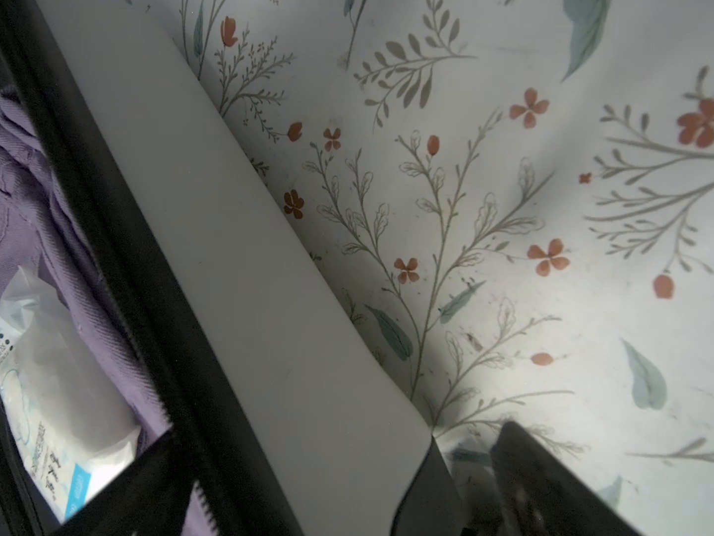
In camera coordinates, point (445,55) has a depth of 137 mm.
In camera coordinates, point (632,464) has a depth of 141 mm.
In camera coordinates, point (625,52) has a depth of 110 mm.
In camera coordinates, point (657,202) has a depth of 116 mm.
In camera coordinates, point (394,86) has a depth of 151 mm.
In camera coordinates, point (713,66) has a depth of 101 mm.
